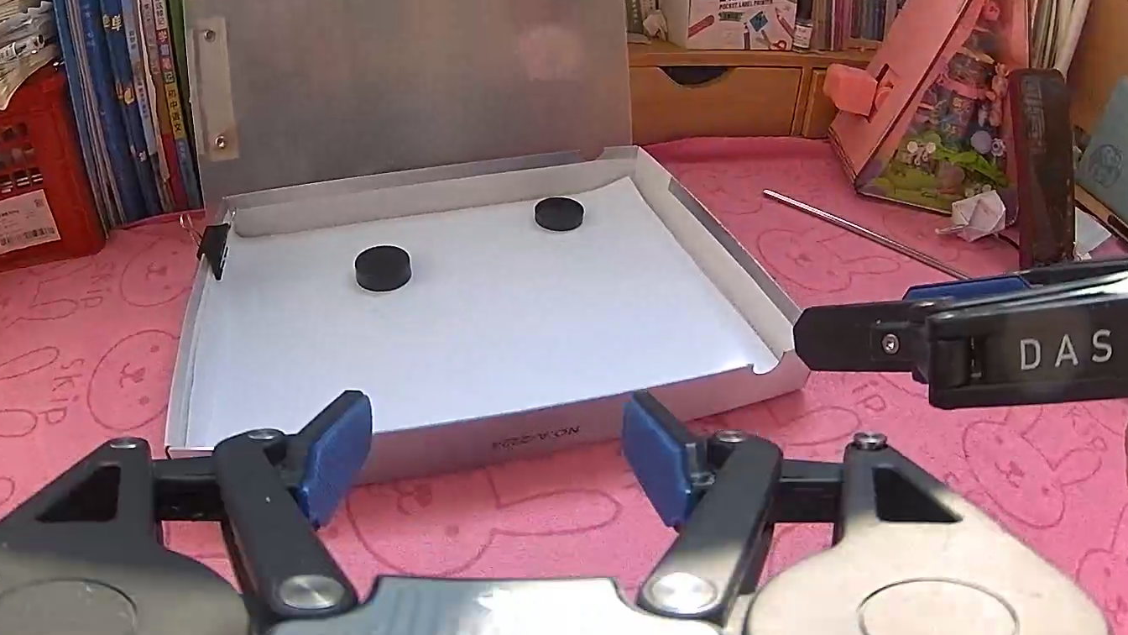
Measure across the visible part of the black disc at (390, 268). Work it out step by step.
Actual size ≈ 3.3 cm
Opposite edges: (355, 268), (410, 268)
Size in the image = 410 − 355 = 55 px
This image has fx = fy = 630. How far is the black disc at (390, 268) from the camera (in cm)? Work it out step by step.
Depth = focal length × actual size ÷ size in the image = 630 × 3.3 ÷ 55 = 37.8 cm
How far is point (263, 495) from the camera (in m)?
0.080
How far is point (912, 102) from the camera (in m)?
0.408
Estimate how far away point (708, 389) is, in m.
0.259
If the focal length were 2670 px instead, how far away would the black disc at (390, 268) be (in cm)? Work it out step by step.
Depth = focal length × actual size ÷ size in the image = 2670 × 3.3 ÷ 55 = 160.2 cm
